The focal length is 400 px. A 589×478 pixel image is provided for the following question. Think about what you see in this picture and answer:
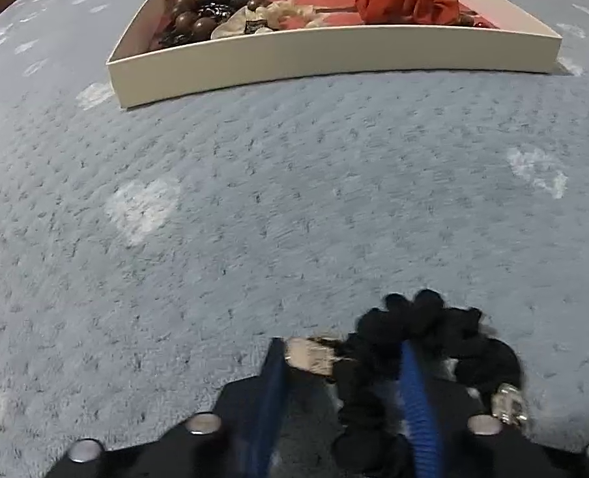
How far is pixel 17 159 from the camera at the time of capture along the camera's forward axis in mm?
219

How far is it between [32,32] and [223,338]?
1.985 feet

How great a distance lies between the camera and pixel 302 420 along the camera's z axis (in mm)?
113

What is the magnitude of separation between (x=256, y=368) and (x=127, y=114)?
7.57 inches

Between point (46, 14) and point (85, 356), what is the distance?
69.6cm

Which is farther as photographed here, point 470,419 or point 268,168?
point 268,168

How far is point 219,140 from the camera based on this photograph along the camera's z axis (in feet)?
0.68

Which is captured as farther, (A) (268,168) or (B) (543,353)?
(A) (268,168)

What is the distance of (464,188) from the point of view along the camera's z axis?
173 mm

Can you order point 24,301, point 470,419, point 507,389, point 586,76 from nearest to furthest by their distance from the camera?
point 470,419, point 507,389, point 24,301, point 586,76

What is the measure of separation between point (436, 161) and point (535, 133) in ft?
0.26

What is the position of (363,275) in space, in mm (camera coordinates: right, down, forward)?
(25, 13, 146)

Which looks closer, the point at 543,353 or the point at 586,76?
the point at 543,353

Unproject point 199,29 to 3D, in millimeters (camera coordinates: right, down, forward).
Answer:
(-77, -162, 278)

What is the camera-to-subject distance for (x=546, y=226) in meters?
0.15

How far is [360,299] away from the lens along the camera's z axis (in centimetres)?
13.9

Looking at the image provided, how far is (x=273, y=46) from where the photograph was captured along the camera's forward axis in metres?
0.23

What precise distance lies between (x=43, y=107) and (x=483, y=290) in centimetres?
32.5

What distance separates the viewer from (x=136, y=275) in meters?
0.15

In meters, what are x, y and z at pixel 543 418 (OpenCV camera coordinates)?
(0.077, 0.057, 0.100)

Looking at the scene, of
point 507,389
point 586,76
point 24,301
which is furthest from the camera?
point 586,76

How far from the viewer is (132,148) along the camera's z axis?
21.1 cm

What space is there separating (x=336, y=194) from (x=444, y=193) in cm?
4.9
